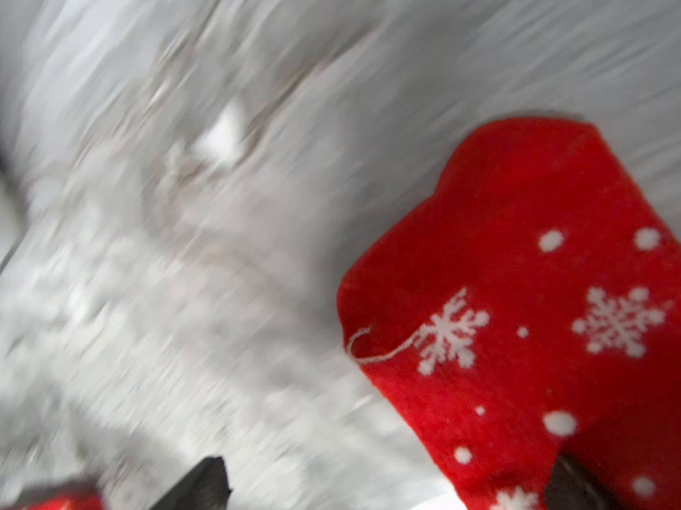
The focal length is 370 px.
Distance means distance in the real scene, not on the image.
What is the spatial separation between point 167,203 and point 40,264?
96 mm

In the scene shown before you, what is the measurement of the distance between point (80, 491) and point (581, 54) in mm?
273

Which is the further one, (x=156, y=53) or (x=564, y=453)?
(x=156, y=53)

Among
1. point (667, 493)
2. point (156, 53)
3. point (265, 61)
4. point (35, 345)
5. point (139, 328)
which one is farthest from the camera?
point (35, 345)

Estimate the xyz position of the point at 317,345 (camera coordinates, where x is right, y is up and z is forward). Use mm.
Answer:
(-6, -26, 116)

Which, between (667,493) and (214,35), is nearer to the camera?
(667,493)

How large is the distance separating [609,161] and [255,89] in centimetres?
9.7

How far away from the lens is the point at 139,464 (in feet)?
0.578

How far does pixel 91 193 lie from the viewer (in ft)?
0.551

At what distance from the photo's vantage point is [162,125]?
0.141 m

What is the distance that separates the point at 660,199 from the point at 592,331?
2.8 centimetres

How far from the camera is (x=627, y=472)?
68 mm

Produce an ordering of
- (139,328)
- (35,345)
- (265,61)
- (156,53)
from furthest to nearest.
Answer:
(35,345) → (139,328) → (156,53) → (265,61)

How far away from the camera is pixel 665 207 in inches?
2.59

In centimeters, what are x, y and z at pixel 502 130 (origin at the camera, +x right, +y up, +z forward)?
(3.6, 2.6, 8.0)

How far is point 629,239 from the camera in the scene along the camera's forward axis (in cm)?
6.9

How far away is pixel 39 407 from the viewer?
21.9 centimetres

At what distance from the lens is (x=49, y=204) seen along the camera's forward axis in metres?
0.186

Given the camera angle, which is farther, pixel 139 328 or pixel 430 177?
pixel 139 328

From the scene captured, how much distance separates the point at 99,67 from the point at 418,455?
170 mm

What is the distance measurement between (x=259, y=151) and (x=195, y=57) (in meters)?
0.037

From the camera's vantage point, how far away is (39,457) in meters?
0.228

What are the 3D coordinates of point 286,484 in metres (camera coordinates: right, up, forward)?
(-0.018, -0.074, 0.131)
